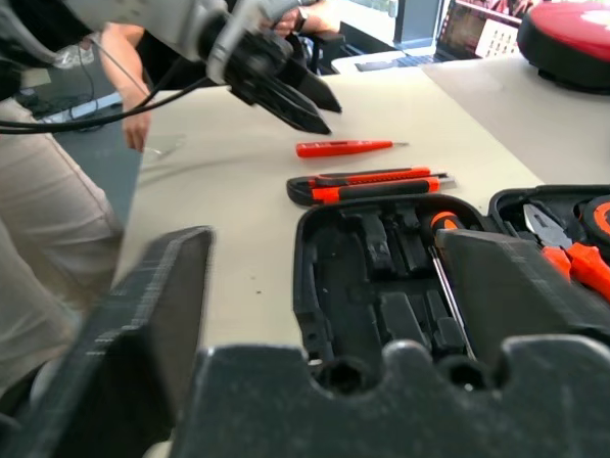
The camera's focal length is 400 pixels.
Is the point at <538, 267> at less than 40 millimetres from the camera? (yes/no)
No.

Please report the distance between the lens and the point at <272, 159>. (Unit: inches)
Approximately 17 inches.

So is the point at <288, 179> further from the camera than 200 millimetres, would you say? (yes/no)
Yes.

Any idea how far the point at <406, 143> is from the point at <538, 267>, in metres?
Approximately 0.38 metres.

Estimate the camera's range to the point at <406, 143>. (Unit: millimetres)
Approximately 433 millimetres.

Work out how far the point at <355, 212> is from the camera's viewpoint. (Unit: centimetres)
Approximately 32 centimetres.

